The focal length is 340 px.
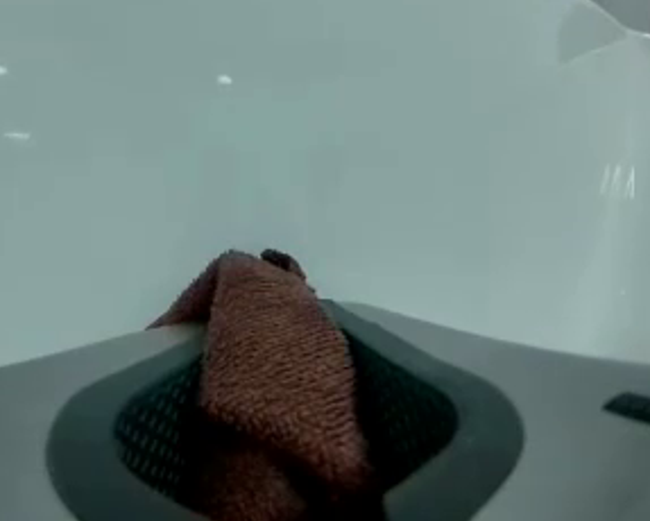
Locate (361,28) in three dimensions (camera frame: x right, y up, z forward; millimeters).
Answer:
(16, 83, 105)

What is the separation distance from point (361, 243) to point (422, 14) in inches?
3.89

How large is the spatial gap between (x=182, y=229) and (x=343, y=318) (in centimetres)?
5.5

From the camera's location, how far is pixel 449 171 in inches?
5.68

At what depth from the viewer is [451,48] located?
129mm

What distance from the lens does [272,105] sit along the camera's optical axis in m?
0.099

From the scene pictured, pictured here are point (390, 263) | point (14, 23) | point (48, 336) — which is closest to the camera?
point (14, 23)

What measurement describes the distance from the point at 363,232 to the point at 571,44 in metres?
0.205

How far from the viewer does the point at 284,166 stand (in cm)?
10.7

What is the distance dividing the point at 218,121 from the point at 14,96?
6.0 cm

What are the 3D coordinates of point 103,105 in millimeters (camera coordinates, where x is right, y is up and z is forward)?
(-61, 40, 75)

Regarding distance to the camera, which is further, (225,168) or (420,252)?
(420,252)

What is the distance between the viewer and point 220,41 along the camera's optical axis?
0.277 ft

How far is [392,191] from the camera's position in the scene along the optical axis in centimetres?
13.1

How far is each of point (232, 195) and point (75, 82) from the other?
5.7cm

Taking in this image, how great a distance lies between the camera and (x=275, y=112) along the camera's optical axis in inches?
3.93

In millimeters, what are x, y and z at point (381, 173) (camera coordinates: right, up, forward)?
(22, 32, 126)

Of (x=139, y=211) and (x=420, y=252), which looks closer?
(x=139, y=211)

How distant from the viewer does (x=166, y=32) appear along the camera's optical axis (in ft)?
0.250

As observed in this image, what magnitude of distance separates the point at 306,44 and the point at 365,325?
0.299 feet

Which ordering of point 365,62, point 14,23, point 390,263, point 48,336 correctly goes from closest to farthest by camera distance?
point 14,23, point 48,336, point 365,62, point 390,263

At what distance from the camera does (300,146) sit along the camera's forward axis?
0.107m
